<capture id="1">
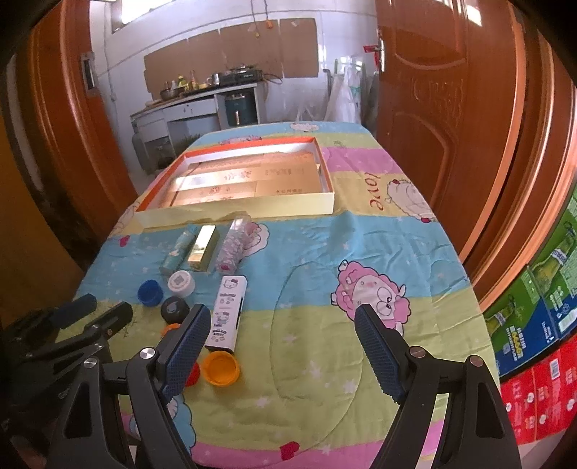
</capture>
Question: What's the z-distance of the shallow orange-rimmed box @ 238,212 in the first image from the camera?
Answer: Approximately 29.1 centimeters.

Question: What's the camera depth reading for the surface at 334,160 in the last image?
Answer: Approximately 41.2 centimeters.

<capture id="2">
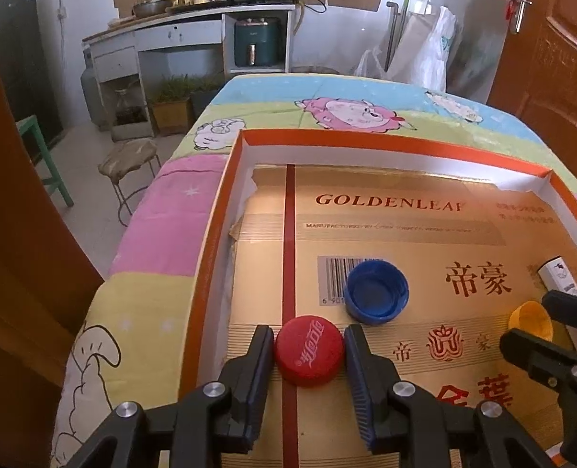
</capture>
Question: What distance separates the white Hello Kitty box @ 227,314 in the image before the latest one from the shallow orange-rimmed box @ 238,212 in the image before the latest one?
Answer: Approximately 14.7 centimeters.

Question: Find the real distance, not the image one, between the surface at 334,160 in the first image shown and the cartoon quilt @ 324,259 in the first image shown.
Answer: Approximately 26.2 centimeters.

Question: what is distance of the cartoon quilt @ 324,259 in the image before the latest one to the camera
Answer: Approximately 23.6 centimeters.

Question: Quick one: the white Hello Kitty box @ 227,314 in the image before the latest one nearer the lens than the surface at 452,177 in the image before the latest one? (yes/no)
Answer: Yes.

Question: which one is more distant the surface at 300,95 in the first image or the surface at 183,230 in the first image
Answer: The surface at 300,95 in the first image.

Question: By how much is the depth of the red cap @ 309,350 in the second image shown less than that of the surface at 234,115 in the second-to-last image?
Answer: 149.2 centimeters.

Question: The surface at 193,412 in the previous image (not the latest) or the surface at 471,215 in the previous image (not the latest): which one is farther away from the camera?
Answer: The surface at 471,215 in the previous image (not the latest).

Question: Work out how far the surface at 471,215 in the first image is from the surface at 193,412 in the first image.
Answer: Approximately 67.9 centimeters.

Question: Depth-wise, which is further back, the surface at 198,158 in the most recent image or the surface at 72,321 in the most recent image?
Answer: The surface at 198,158 in the most recent image.

